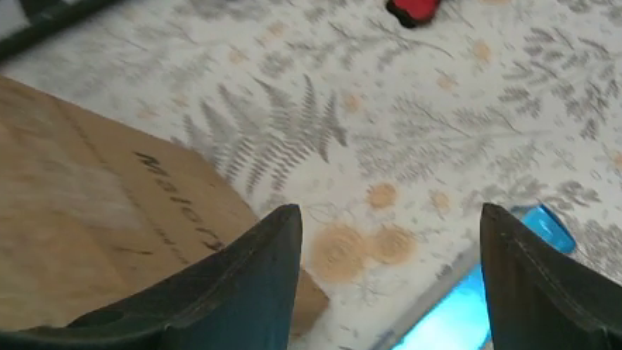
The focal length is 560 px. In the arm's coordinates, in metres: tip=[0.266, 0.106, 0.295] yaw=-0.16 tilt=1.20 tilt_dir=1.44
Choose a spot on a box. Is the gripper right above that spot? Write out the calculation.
Box: pixel (75, 210)
Spot straight below the gripper: (420, 291)
Gap right in the picture ≈ -0.116 m
Gap up in the picture ≈ 0.011 m
Picture right, in the arm's axes = (cos(yaw), sin(yaw)) = (cos(-0.16), sin(-0.16)) = (0.987, -0.159)
Picture up, in the arm's axes = (-sin(yaw), cos(yaw)) = (0.159, 0.987)
Move = gap right × picture right + gap up × picture up = -0.116 × (0.987, -0.159) + 0.011 × (0.159, 0.987) = (-0.113, 0.029) m
Target = tip + move = (0.266, 0.106) + (-0.113, 0.029) = (0.153, 0.135) m
Length of the move = √((-0.113)² + 0.029²) = 0.117 m
Lined up (within 0.02 m)? 0.117 ≥ 0.02, so no
